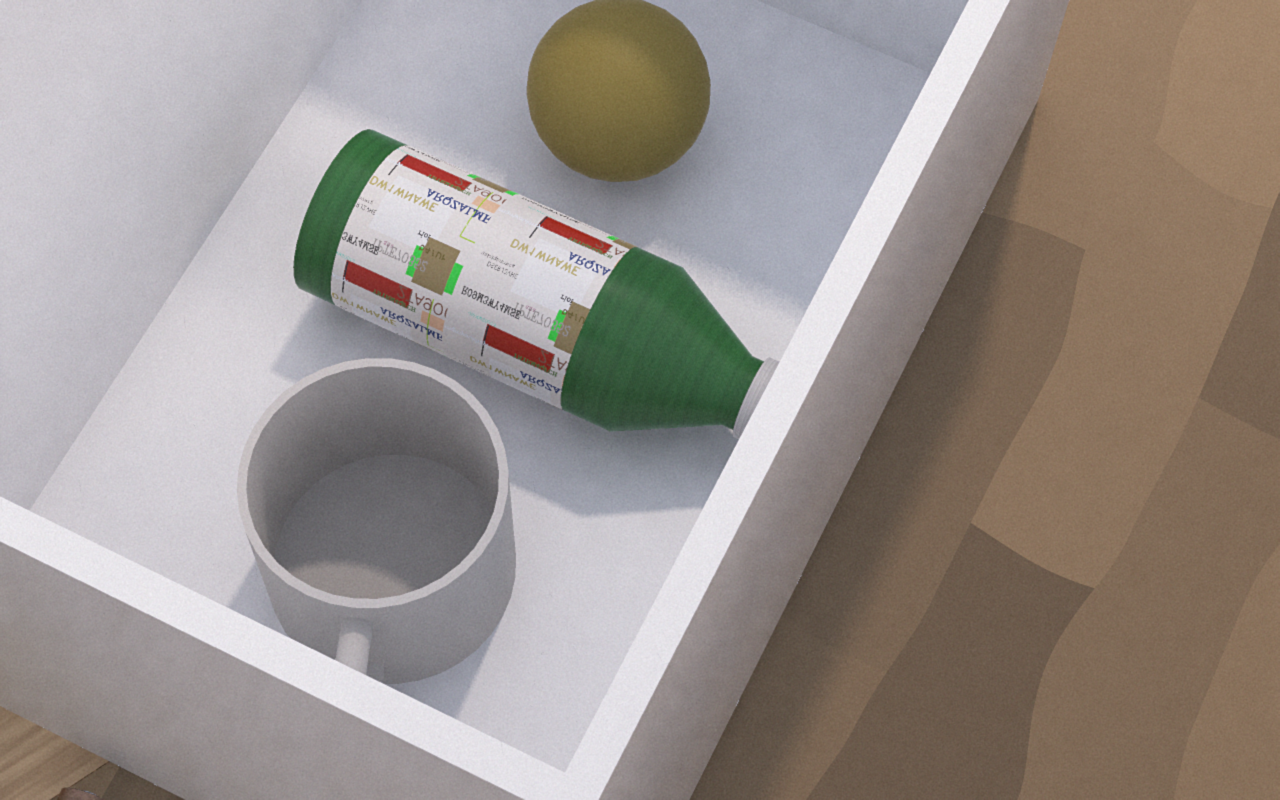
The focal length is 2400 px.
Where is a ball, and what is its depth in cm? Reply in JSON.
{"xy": [618, 89], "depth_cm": 83.9}
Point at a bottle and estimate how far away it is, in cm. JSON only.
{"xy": [522, 293], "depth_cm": 80.7}
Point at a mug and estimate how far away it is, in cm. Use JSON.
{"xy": [381, 517], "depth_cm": 83.2}
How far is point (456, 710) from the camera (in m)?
0.81
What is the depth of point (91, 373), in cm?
83.5
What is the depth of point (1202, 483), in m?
0.85
